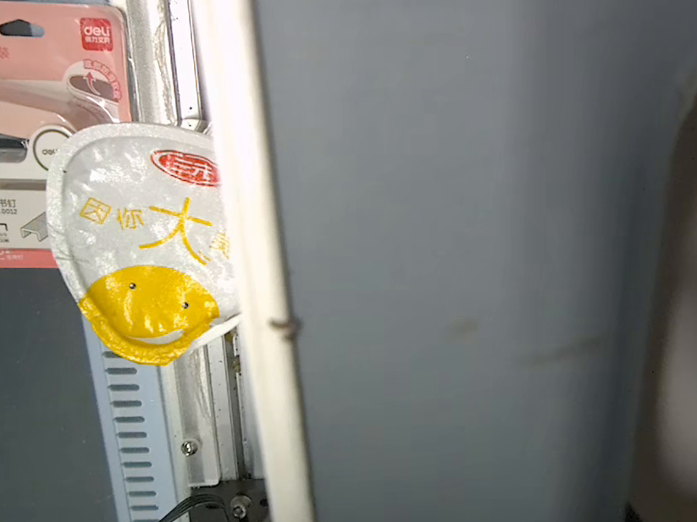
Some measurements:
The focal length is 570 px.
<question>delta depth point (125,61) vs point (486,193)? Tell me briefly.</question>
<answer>The range offset of point (125,61) beyond point (486,193) is 10.0 inches.</answer>
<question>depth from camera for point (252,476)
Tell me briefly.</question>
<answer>The photo places point (252,476) at a depth of 16.4 inches.</answer>
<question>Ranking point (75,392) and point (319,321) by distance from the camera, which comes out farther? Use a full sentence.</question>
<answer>Between point (319,321) and point (75,392), the one that lies farther from the camera is point (75,392).</answer>
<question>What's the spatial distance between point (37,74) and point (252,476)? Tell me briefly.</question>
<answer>Point (37,74) and point (252,476) sit about 10.4 inches from each other.</answer>
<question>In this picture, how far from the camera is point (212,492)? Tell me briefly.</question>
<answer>The camera is separated from point (212,492) by 16.7 inches.</answer>
